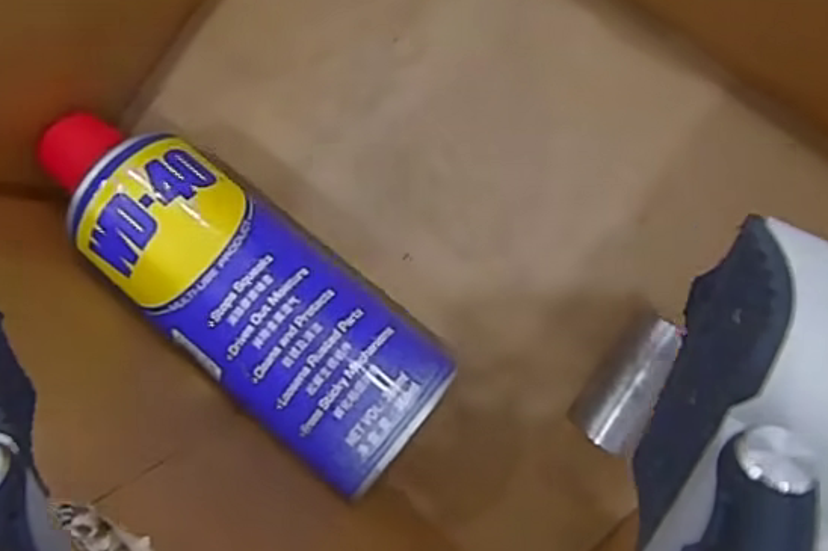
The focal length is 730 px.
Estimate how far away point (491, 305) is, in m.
0.300
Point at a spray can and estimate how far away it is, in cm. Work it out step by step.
Location: (260, 311)
Opposite edges: (177, 345), (287, 219)
Size in pixels = sqrt((287 - 177)^2 + (345 - 219)^2) = 167 px
Actual size ≈ 6.2 cm
Depth = focal length * actual size / size in pixels = 730 * 6.2 / 167 = 27.1 cm
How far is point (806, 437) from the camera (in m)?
0.077
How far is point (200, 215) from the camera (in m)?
0.268
